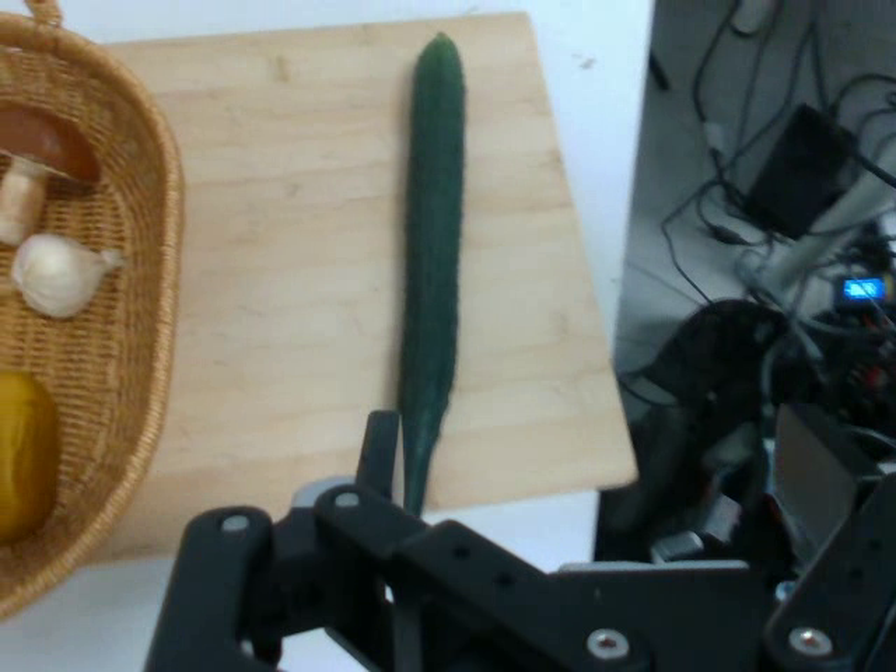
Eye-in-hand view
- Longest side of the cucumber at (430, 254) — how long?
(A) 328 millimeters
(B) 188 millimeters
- A
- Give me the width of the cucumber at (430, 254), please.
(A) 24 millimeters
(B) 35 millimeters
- B
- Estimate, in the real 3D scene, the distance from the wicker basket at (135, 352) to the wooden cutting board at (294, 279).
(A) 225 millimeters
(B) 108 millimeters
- B
